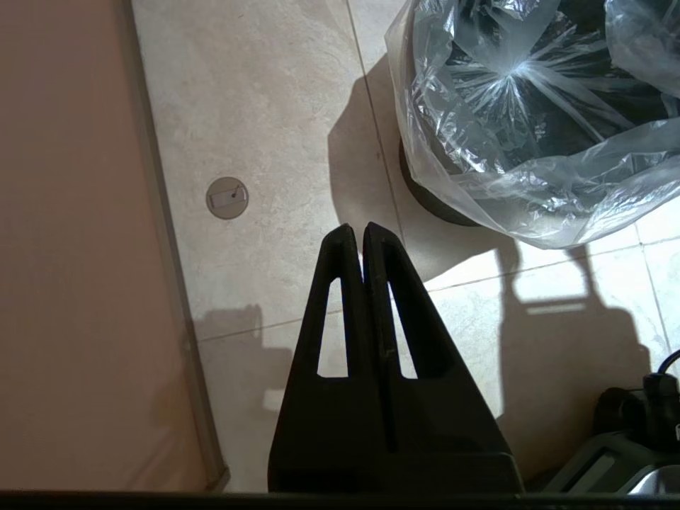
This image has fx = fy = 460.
Is the spot at pixel (342, 191) farther from the camera than the new bag seen at (558, 106)?
yes
I'd like to know the distance between the spot at pixel (84, 461) and the new bag seen at (558, 106). I need it in m.
~0.51 m
Camera-wise, the spot at pixel (161, 280) or the spot at pixel (84, 461), which is closer?
The spot at pixel (84, 461).
Which is farther away in this picture, the spot at pixel (437, 268) or the spot at pixel (595, 22)?
Looks like the spot at pixel (437, 268).
Can you tell how far the spot at pixel (525, 129) is from the camera in m?
It's about 0.46 m away.
